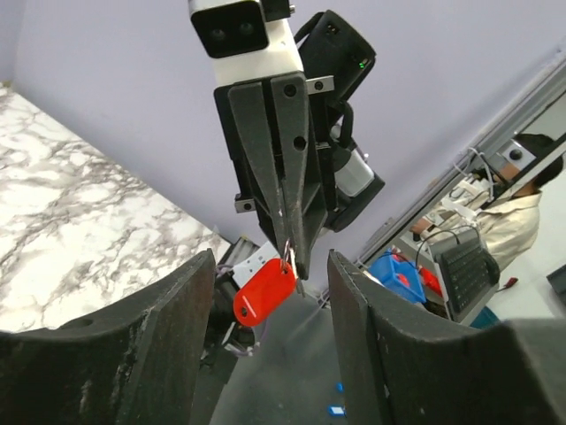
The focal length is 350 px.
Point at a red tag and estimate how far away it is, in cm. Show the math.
Location: (270, 287)
Opposite edges: (250, 279), (277, 306)
Apparent size = sqrt((277 - 250)**2 + (306 - 279)**2) = 38 px
True size ~ 2.2 cm
Depth = focal length * true size / apparent size = 350 * 2.2 / 38 = 20.3 cm
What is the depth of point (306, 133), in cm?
21.4
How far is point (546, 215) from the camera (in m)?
2.644
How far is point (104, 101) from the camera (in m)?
0.898
